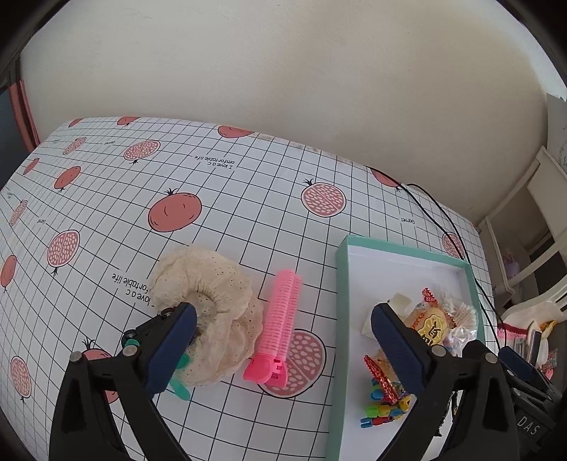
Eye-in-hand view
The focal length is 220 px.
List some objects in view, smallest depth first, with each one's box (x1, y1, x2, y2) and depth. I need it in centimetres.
- red candy wrapper: [364, 355, 399, 404]; 13.4 cm
- colorful plastic toy: [360, 366, 411, 428]; 13.4 cm
- gold wrapped candy: [373, 288, 456, 381]; 15.3 cm
- beige fabric scrunchie: [149, 245, 264, 387]; 15.9 cm
- white and green tray: [326, 235, 485, 461]; 24.0 cm

